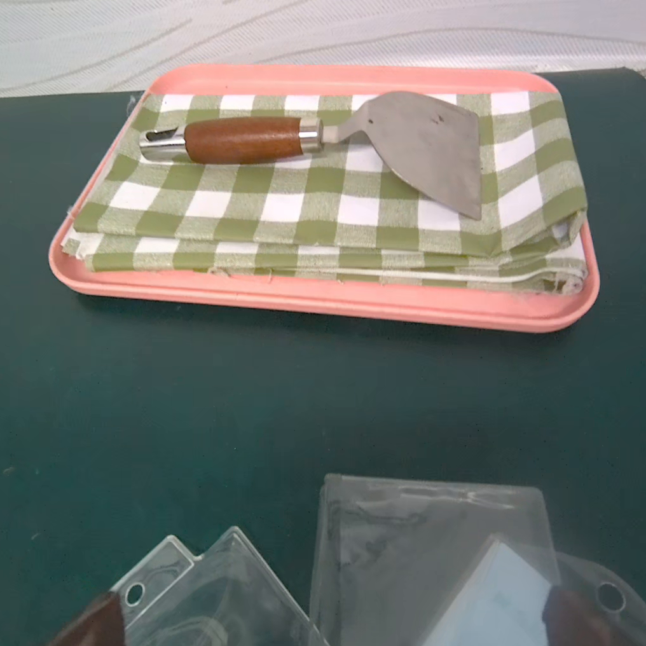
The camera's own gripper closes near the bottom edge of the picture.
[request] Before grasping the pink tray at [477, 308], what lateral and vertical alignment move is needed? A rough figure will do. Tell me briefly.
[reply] The offset is 8 centimeters right and 1 centimeter up.
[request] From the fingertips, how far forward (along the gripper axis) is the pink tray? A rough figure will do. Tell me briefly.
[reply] It's 16 centimeters.
